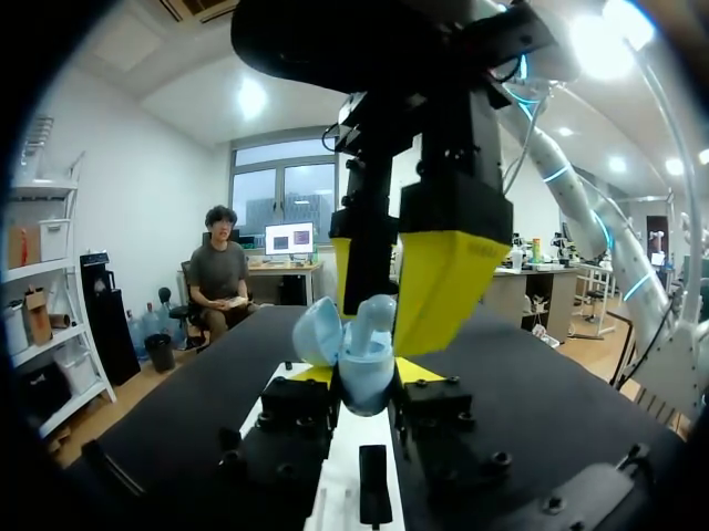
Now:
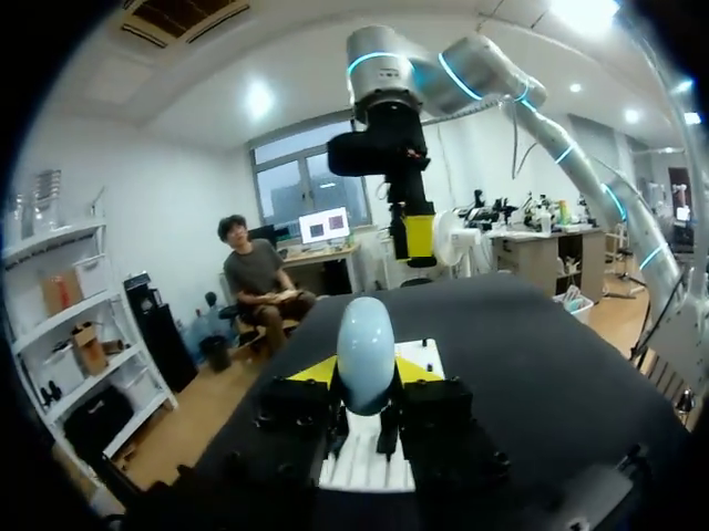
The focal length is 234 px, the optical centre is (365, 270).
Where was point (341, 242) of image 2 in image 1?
[304, 259]
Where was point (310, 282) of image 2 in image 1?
[264, 295]
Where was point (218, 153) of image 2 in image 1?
[201, 146]
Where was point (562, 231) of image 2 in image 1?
[532, 269]
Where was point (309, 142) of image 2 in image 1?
[291, 152]
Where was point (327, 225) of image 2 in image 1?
[292, 239]
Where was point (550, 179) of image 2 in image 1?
[524, 218]
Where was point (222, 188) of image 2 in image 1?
[196, 183]
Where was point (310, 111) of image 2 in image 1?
[297, 121]
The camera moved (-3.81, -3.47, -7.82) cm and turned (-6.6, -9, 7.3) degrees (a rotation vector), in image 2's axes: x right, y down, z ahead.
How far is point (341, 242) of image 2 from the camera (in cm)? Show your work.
Same point in image 1: (304, 259)
Lens distortion: small
Without the rotation = (304, 259) rotated by (6.6, 9, -7.3) degrees = (339, 238)
Shift in y = 238 - 242 = -4 px, too small to triangulate
Depth by eye ≈ 258.1 cm
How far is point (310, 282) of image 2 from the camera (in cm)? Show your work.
Same point in image 1: (264, 295)
Lens distortion: small
Without the rotation = (264, 295) rotated by (6.6, 9, -7.3) degrees = (308, 277)
Shift in y = 277 - 282 = -5 px, too small to triangulate
Depth by eye ≈ 260.1 cm
